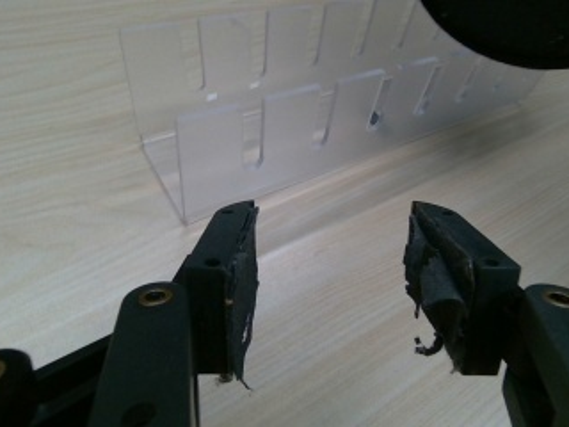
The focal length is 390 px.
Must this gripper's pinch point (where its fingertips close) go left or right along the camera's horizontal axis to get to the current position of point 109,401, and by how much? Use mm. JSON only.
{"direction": "left", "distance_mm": 37}

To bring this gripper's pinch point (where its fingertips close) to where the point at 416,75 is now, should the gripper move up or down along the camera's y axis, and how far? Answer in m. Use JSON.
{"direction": "up", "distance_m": 0.082}

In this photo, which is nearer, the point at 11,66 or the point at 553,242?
the point at 553,242

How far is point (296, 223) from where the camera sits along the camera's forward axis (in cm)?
21.0

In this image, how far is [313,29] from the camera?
0.766ft

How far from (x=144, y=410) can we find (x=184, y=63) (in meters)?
0.189

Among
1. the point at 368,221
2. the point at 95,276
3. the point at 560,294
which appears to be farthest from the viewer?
the point at 368,221

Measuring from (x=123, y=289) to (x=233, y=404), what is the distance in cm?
7.0

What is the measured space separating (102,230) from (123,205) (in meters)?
0.017

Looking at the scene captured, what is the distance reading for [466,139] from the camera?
10.99 inches

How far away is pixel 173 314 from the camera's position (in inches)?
2.64

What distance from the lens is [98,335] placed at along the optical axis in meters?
0.161

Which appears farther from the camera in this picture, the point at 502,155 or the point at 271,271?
the point at 502,155

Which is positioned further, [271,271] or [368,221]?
[368,221]

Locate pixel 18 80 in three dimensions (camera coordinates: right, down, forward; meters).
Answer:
(-0.166, -0.083, 0.247)

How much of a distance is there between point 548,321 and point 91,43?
31.8cm

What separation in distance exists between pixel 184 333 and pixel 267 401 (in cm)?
10.8

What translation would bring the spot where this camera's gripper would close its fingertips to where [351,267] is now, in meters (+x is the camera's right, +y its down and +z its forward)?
(0.020, 0.020, 0.085)

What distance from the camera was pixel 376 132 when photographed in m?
0.226

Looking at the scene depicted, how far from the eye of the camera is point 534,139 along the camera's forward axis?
29.3 cm

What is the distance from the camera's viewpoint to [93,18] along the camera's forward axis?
30.2 cm

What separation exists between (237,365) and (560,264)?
22.1 centimetres

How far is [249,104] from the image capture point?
249 millimetres

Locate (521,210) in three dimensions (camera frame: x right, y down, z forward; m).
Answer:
(0.154, -0.002, 0.242)

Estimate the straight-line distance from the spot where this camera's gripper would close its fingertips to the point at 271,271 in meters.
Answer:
0.082

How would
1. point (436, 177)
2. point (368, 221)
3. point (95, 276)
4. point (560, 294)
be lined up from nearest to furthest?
1. point (560, 294)
2. point (95, 276)
3. point (368, 221)
4. point (436, 177)

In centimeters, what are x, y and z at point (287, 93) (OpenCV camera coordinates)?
(0.1, -5.1, 16.5)
